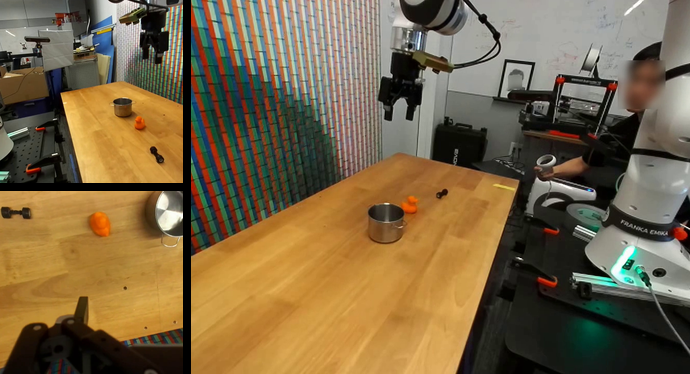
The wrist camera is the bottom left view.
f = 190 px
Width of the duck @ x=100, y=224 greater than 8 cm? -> nope
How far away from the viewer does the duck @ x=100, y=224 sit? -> about 35.3 cm
